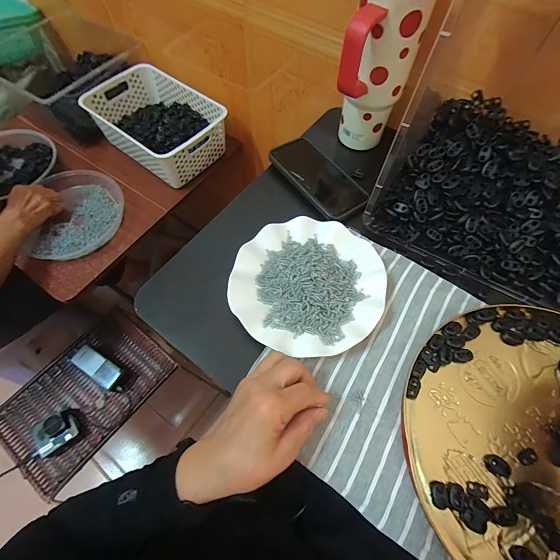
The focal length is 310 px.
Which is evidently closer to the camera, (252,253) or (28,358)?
(252,253)

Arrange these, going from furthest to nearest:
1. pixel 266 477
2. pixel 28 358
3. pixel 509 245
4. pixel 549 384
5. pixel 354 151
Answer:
pixel 28 358
pixel 354 151
pixel 509 245
pixel 549 384
pixel 266 477

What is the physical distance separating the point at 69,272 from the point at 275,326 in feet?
1.76

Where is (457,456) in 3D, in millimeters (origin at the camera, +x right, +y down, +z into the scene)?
(178, 177, 309)

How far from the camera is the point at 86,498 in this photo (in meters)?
0.32

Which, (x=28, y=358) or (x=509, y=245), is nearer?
(x=509, y=245)

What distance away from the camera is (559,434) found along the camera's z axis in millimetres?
315

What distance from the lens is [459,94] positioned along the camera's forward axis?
42.9 cm

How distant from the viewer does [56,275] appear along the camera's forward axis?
0.65 meters

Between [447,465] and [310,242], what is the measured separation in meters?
0.29

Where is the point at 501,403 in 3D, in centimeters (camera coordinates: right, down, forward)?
(23.8, 13.3, 33.1)

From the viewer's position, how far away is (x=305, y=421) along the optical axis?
0.29 metres

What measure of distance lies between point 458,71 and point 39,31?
4.258 feet

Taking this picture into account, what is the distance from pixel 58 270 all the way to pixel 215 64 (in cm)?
57.3

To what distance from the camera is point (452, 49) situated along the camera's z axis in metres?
0.39

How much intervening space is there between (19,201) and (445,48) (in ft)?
2.61

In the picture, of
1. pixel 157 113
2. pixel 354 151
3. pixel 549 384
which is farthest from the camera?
pixel 157 113

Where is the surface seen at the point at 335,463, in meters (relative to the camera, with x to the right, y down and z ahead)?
(0.055, 0.184, 0.308)

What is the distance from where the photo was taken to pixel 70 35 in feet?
3.13

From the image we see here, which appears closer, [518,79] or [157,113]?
[518,79]

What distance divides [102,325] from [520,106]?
948mm

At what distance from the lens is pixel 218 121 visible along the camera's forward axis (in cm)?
70.6

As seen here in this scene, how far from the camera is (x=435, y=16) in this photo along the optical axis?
372 millimetres
